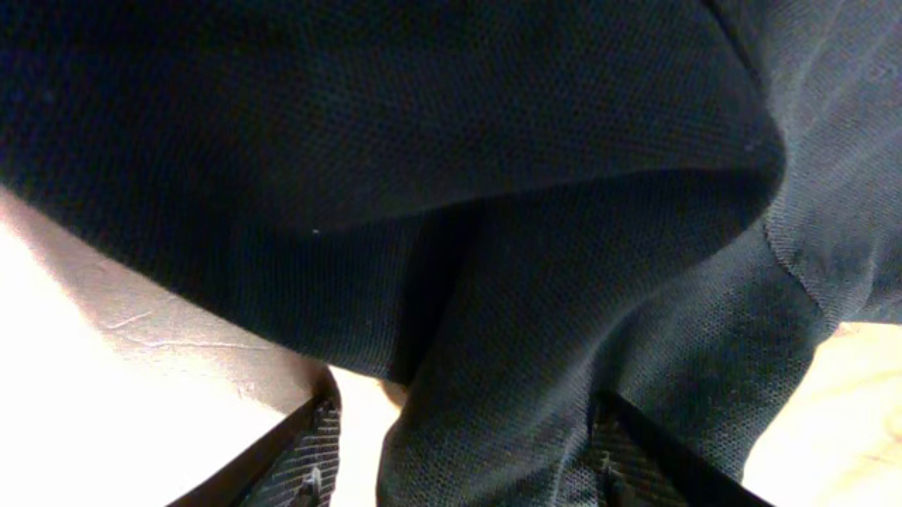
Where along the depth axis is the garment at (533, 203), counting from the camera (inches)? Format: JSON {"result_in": 2.6}
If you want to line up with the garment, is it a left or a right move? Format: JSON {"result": "right"}
